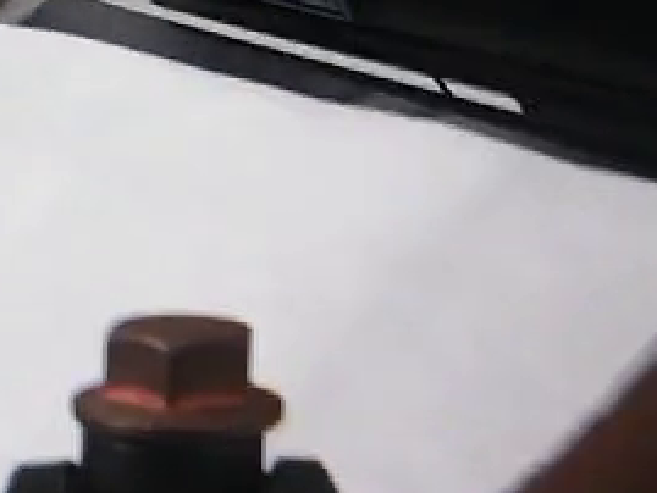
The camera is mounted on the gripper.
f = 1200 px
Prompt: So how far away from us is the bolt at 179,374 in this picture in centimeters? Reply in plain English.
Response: The bolt at 179,374 has a depth from the camera of 10.7cm.

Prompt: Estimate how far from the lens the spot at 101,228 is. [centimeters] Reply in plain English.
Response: The scene depth at the spot at 101,228 is 51.8cm.

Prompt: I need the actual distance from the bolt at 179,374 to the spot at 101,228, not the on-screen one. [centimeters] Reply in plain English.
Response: The real-world distance between the bolt at 179,374 and the spot at 101,228 is approximately 42.0cm.

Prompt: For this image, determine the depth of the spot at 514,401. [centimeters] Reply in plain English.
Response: In this image, the depth of the spot at 514,401 is roughly 38.2cm.

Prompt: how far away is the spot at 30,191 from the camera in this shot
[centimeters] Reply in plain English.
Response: From the viewpoint of this photo, the spot at 30,191 is 55.8cm away.

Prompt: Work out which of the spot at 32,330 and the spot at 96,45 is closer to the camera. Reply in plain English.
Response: For the spot at 32,330 versus the spot at 96,45, closer to the camera is the spot at 32,330.

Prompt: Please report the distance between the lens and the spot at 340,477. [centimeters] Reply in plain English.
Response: The range from the camera to the spot at 340,477 is 38.2cm.

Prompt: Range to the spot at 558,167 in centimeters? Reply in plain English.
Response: The spot at 558,167 appears at a camera distance of 45.1cm.

